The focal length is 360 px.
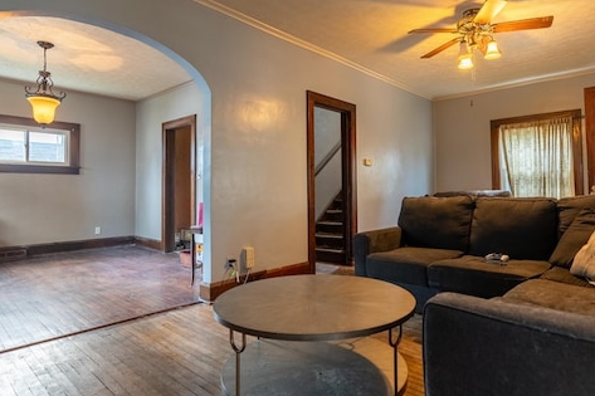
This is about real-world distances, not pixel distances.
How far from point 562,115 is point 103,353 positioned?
20.4 feet

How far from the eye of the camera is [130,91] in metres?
6.19

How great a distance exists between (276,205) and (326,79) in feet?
5.78

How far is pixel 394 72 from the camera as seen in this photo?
16.7 feet

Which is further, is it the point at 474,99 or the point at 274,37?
the point at 474,99

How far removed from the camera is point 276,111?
384 cm

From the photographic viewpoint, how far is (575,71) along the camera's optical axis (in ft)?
15.9

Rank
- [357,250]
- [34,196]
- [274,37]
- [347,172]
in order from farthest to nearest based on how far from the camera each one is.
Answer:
[34,196], [347,172], [274,37], [357,250]

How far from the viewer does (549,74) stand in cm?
506

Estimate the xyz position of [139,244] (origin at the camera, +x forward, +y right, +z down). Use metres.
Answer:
(6.79, -2.79, 0.81)

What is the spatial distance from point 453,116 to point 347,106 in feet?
8.94

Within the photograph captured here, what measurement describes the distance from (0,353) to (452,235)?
10.8ft

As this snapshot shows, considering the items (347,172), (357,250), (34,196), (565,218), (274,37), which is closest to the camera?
(565,218)

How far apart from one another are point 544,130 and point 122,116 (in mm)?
7128

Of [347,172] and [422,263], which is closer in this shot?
[422,263]

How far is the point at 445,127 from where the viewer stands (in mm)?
6436

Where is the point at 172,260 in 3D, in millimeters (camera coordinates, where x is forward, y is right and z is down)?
(5513, -1784, 900)

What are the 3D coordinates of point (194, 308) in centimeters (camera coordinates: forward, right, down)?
(323, -86, 93)

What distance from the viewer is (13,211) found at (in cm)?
577

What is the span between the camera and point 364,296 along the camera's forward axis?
6.31ft

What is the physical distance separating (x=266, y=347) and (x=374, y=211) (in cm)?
326

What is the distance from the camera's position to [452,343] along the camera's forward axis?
41.2 inches
